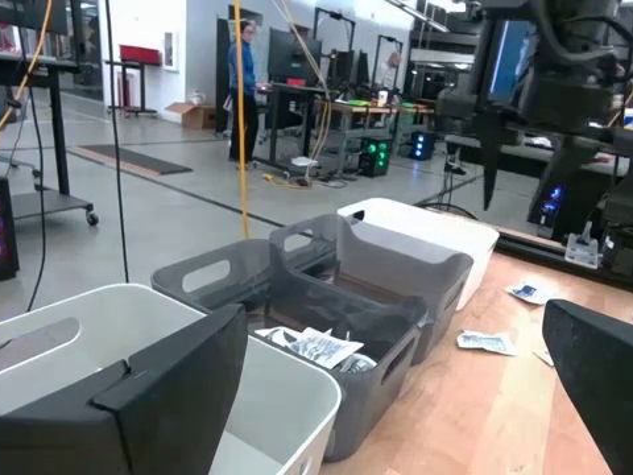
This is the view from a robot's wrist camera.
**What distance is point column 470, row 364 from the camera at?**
1.3 feet

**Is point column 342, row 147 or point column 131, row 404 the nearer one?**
point column 131, row 404

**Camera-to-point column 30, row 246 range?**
7.4 feet

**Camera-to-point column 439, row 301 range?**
1.2 feet

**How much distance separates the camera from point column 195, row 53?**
16.8 feet

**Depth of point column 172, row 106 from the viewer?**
17.6 feet

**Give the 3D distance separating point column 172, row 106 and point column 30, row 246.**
11.6 feet

